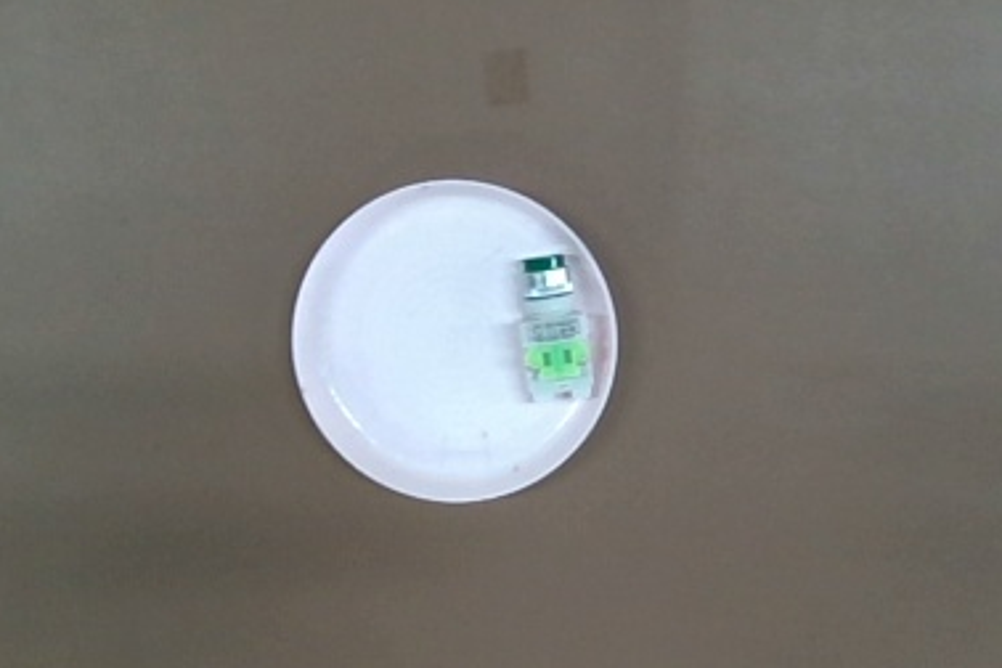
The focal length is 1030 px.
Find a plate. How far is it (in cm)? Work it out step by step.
Pixel: (409, 351)
Endpoints: (292, 341), (616, 341)
Span in pixels = 616 - 292 = 324 px
Real span ~ 18.6 cm
Distance = focal length * real span / span in pixels = 1030 * 18.6 / 324 = 59.1 cm
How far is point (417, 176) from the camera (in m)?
0.58
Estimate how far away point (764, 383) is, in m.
0.60
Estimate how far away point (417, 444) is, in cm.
61.1
